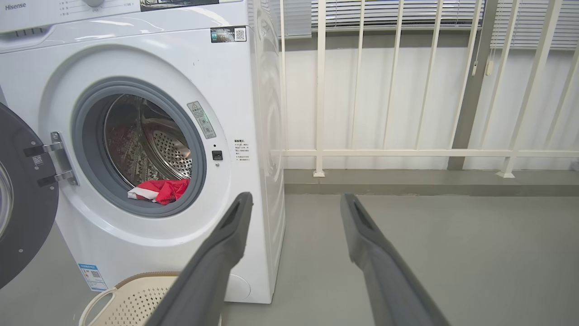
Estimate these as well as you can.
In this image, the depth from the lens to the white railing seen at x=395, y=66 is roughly 1200mm.
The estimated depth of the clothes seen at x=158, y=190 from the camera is 624mm.
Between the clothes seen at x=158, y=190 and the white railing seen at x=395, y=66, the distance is 1291mm.
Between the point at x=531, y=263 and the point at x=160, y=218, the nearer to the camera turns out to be the point at x=160, y=218.
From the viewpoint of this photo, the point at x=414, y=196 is 1294mm away.
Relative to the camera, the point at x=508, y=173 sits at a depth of 1330mm.
